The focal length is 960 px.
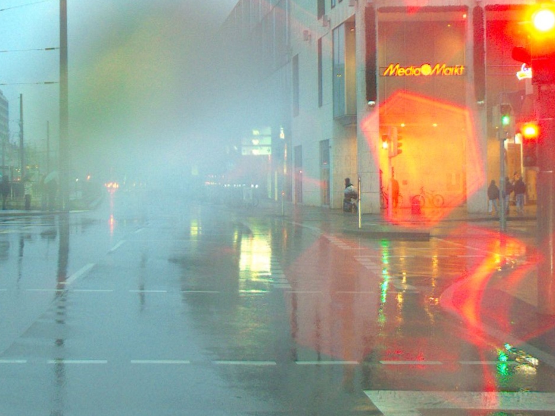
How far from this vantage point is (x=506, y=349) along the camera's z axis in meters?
8.99

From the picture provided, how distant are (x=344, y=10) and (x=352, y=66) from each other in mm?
2747

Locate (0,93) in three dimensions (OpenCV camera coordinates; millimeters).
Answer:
(-11242, -4456, 38232)

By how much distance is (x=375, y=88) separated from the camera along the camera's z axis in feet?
150

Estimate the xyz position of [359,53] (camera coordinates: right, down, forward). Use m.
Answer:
(3.88, -7.01, 46.20)

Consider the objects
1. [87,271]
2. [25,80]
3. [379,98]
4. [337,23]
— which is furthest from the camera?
[337,23]

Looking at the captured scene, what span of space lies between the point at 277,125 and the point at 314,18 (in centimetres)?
629

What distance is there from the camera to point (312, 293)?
5666cm

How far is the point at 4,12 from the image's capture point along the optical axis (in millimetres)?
44334

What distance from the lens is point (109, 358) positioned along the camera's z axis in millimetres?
7969

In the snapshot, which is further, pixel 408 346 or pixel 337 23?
pixel 337 23

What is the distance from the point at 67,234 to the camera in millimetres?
44822

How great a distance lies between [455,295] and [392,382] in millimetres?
5855

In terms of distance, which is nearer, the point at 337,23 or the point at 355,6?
the point at 355,6

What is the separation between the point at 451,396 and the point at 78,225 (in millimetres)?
46265

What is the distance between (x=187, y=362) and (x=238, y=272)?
1936 inches

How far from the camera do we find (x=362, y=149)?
46.0 meters

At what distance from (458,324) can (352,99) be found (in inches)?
1518

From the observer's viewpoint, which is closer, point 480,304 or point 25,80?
point 480,304

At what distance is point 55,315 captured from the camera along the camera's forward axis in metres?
10.3

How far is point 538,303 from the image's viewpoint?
11793mm

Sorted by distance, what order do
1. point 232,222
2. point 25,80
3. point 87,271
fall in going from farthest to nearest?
point 232,222
point 25,80
point 87,271

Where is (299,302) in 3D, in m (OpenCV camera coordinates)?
(1.25, 5.26, 56.90)
